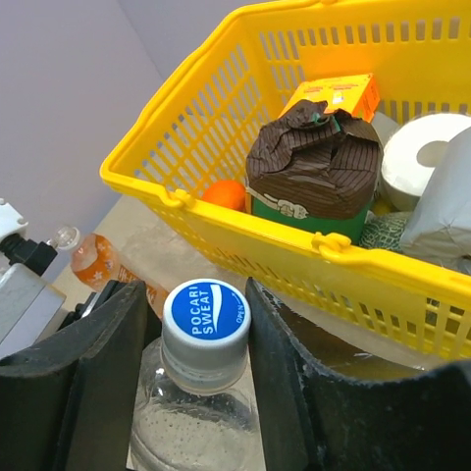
To find the orange box near (353, 93) in a copy of this photo flipped top-to-bottom, should you look on the right or left? -> right
If the yellow basket near (432, 53) gets towed away from the middle of the image, which side goes last, left or right? -> left
After a vertical flip (top swapped with bottom), which half of the image would the part of the yellow basket near (432, 53) be in, left or right? -> right
With columns numbered from the left edge, is the column shift that would bring the orange box near (353, 93) to the centre positive or negative? -> negative
